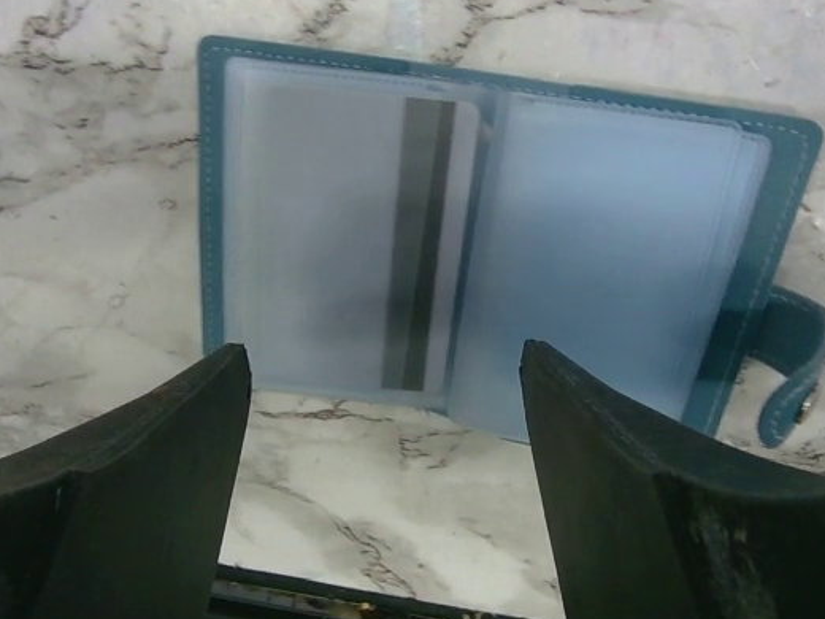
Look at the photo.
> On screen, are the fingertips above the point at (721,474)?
Yes
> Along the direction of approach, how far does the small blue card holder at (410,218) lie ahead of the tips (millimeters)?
38 millimeters
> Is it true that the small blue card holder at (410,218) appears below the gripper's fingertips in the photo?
No
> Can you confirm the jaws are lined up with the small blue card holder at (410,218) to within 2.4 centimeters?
Yes
